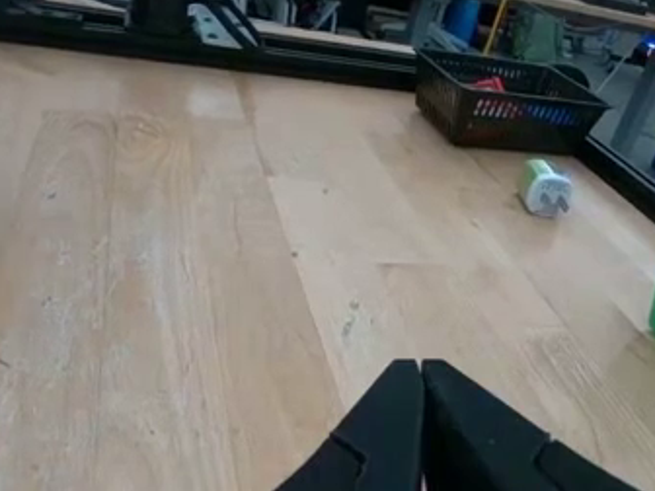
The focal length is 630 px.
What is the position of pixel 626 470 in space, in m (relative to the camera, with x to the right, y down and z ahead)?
(0.126, 0.094, 0.253)

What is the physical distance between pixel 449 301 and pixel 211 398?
0.477ft

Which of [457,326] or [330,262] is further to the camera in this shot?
[330,262]

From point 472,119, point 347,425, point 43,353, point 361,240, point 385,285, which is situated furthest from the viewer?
point 472,119

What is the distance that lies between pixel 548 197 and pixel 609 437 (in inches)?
8.25

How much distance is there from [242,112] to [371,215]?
0.17 m

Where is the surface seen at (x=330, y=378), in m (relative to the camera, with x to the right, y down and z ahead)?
(0.002, 0.057, 0.268)

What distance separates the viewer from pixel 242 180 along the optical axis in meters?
0.41

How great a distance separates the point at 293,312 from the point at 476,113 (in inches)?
11.49

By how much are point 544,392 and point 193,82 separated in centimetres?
38.9

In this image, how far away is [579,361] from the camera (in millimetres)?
312

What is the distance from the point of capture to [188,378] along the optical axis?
25.3 centimetres

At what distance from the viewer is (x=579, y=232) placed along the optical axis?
43.9cm

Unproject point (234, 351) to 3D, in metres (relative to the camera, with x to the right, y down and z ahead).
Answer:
(-0.039, 0.046, 0.272)

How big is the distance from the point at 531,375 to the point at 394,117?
0.33m

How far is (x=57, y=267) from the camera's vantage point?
0.980ft

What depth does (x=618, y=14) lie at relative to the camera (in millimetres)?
2258

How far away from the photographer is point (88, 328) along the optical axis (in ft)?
0.88

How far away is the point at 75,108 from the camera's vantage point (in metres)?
0.45

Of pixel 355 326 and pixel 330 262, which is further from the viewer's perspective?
pixel 330 262

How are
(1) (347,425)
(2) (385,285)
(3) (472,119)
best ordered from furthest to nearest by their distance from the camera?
(3) (472,119), (2) (385,285), (1) (347,425)

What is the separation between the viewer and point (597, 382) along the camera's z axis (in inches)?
11.77
